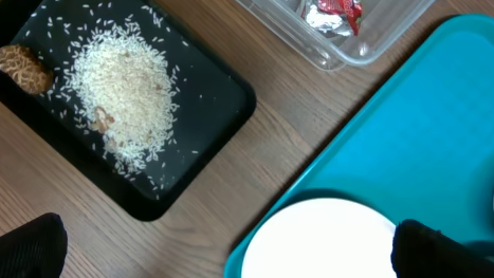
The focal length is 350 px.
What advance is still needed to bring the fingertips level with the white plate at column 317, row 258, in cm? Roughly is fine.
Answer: 21cm
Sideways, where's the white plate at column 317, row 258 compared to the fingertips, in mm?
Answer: 99mm to the right
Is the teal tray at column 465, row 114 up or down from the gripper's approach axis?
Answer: down
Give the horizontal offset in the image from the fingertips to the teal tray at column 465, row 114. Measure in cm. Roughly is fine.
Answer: 25cm to the right
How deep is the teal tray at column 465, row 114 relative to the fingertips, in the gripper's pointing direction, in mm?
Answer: 261mm
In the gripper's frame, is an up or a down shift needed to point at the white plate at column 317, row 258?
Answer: down
